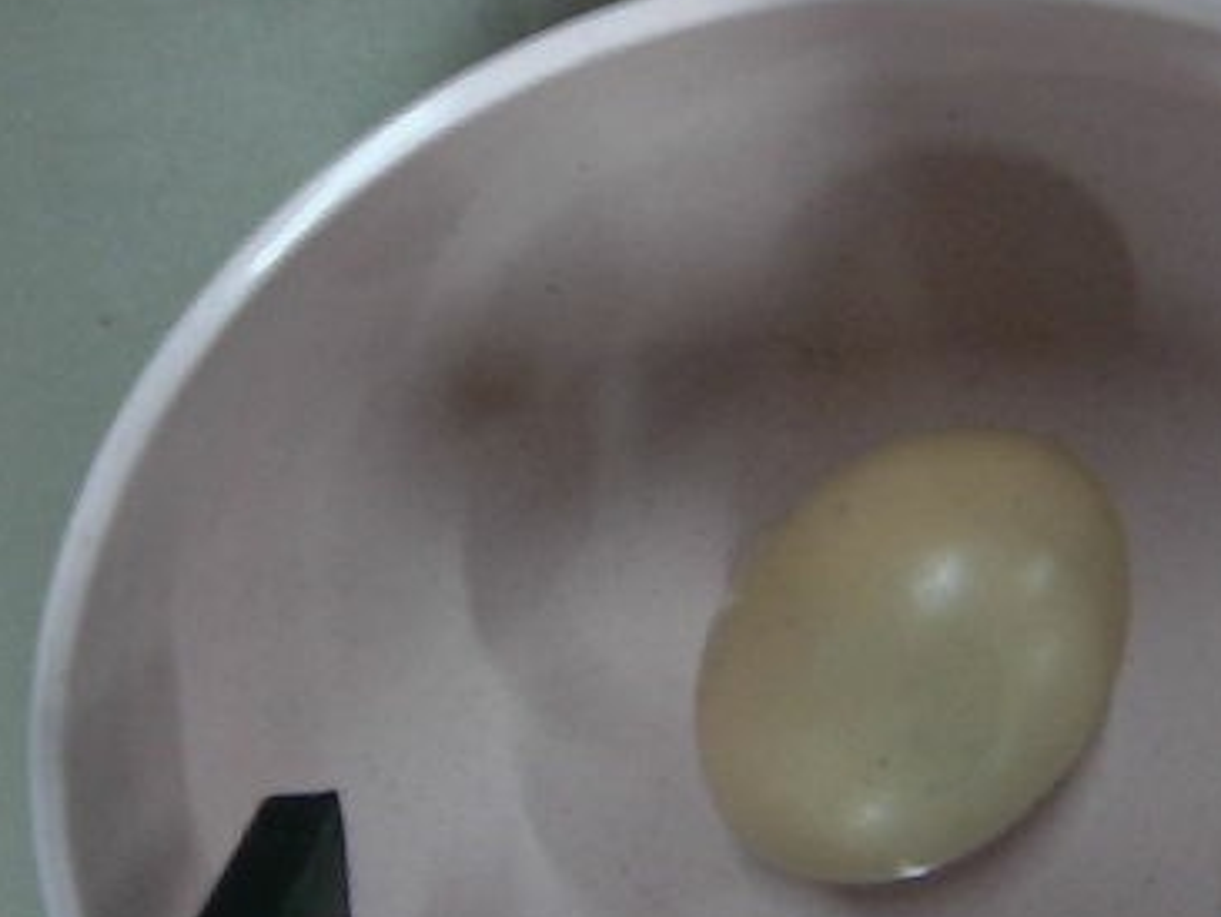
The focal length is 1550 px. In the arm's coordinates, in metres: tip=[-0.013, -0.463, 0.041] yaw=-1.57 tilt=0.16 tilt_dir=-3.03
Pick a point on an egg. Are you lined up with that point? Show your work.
Egg: pixel (914, 654)
Where the gripper would land: (800, 785)
Offset right in the picture ≈ 0.012 m
Offset up in the picture ≈ 0.015 m
Picture right, in the arm's axes = (cos(yaw), sin(yaw)) = (cos(-1.57), sin(-1.57)) = (0.001, -1.000)
Picture up, in the arm's axes = (-sin(yaw), cos(yaw)) = (1.000, 0.001)
Move = offset right × picture right + offset up × picture up = 0.012 × (0.001, -1.000) + 0.015 × (1.000, 0.001) = (0.015, -0.012) m
New position = tip + move = (-0.013, -0.463) + (0.015, -0.012) = (0.002, -0.475) m
Distance to move = √(0.015² + (-0.012)²) = 0.019 m
Lined up (within 0.02 m)? 0.019 < 0.02, so yes
